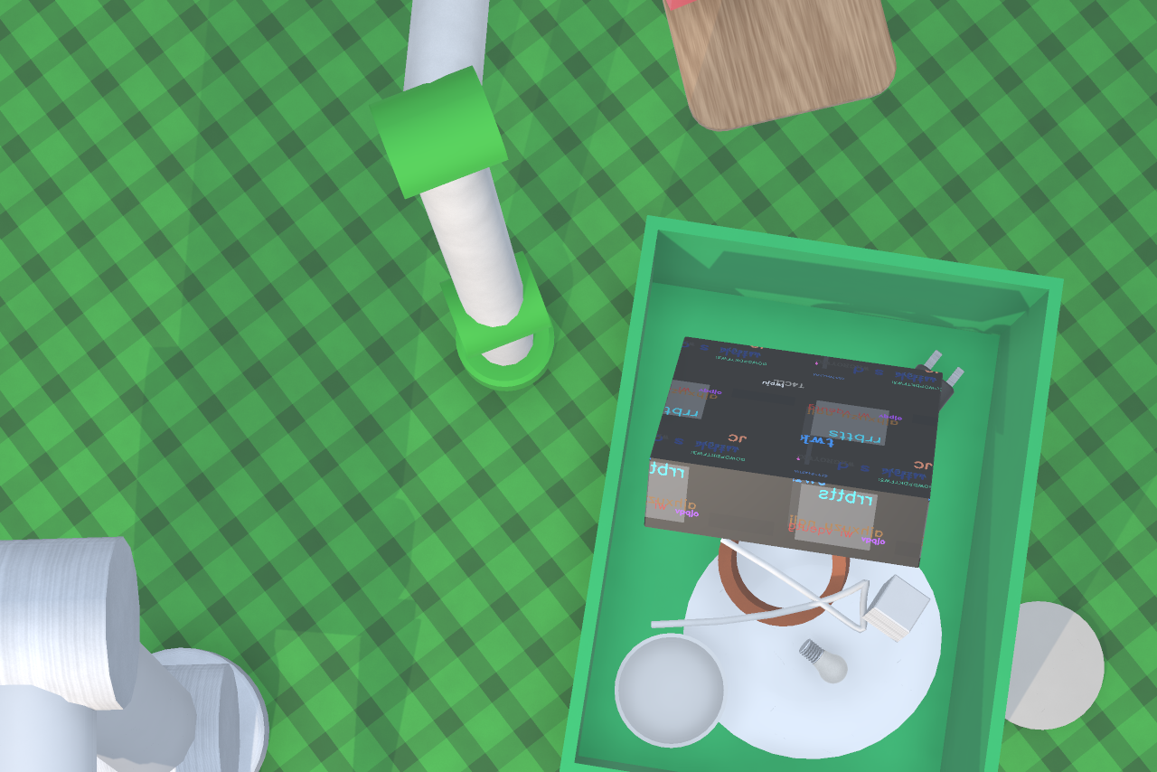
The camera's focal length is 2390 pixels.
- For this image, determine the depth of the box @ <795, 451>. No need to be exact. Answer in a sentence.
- That's 1.7 m.
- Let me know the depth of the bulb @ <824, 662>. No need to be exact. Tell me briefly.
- 1.8 m, roughly.
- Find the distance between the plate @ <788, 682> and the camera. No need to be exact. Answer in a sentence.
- That's 1.8 m.
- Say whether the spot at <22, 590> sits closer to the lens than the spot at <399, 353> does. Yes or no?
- Yes.
